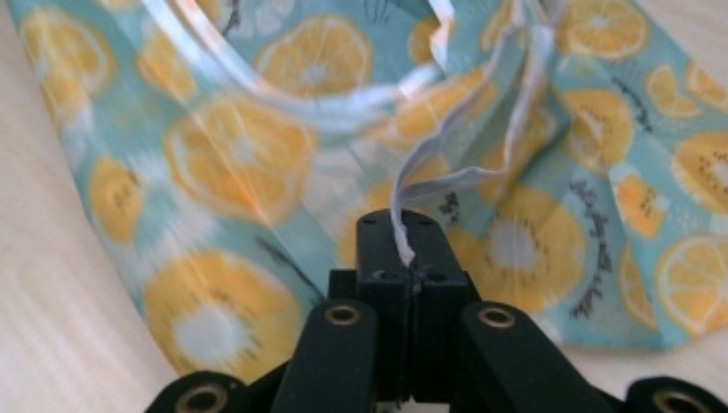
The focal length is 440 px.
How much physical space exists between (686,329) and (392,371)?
15.6cm

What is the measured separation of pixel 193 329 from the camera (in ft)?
0.47

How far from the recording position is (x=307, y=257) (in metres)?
0.16

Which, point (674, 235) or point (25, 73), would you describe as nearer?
point (674, 235)

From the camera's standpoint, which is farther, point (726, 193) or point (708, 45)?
point (708, 45)

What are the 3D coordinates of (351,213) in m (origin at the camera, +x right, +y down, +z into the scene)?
(-0.005, 0.003, 0.167)

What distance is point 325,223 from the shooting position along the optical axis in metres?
0.17

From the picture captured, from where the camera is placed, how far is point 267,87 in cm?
19.8

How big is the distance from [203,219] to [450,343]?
0.12 m

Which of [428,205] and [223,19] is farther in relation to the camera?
[223,19]

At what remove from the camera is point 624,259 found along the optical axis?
0.18m

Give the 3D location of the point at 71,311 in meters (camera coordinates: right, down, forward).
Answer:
(-0.122, 0.044, 0.176)

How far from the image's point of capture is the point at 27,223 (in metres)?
0.19

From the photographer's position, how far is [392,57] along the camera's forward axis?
0.21 meters

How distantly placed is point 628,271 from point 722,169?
0.08 m

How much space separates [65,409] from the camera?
6.26 inches

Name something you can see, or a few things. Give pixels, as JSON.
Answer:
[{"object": "white ribbon", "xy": [458, 177]}]

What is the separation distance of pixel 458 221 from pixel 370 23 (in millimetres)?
112
